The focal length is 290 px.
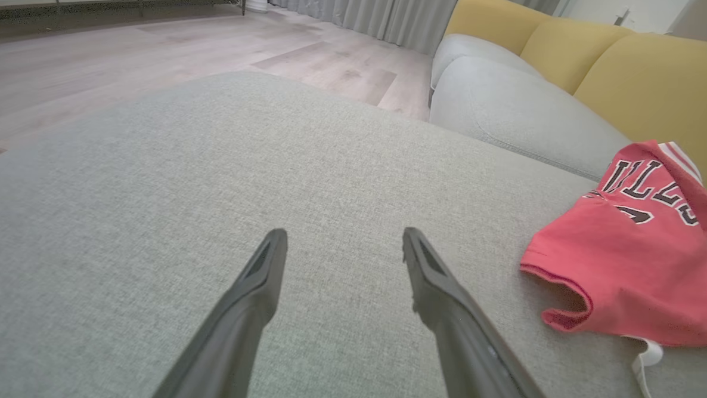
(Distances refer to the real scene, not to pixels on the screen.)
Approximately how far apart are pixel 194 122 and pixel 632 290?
35.7 centimetres

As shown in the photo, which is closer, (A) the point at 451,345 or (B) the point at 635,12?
(A) the point at 451,345

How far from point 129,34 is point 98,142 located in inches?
71.76

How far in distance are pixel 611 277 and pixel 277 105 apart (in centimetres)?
34.8

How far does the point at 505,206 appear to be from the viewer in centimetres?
27.2

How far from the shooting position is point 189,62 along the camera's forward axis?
4.579ft

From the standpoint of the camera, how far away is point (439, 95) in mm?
1240

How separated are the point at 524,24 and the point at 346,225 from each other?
2818 mm

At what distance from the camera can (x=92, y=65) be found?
111.9cm

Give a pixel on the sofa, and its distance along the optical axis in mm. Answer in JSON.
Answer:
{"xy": [517, 111], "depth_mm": 701}

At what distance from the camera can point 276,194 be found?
0.21m

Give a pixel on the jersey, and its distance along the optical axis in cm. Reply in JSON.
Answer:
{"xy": [635, 273], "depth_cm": 20.4}

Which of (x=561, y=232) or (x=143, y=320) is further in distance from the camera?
(x=561, y=232)

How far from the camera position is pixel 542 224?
0.861 feet

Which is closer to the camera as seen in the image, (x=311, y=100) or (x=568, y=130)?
(x=311, y=100)

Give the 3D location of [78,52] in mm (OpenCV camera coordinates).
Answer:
(-1186, -639, 1190)

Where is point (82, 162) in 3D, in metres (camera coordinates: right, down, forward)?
(-0.199, -0.028, 0.202)

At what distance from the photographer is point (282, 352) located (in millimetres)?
139

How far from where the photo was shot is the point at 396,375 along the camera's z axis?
142 mm
